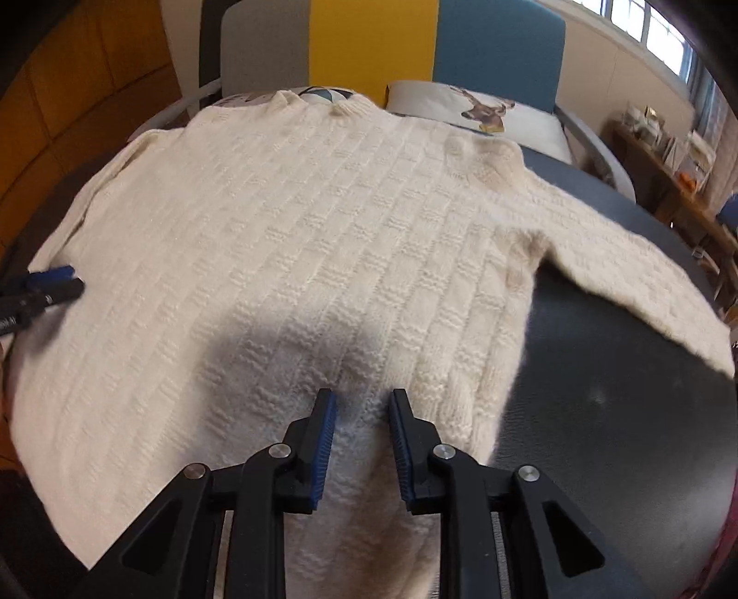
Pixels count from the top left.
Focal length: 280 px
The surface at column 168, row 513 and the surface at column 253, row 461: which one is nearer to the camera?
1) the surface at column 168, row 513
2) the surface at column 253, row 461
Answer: 1)
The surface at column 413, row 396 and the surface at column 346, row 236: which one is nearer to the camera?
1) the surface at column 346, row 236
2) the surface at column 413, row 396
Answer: 2)
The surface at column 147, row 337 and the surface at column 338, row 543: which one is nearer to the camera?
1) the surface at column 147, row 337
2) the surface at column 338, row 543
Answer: 2)
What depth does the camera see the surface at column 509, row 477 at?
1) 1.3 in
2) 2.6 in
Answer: 2)
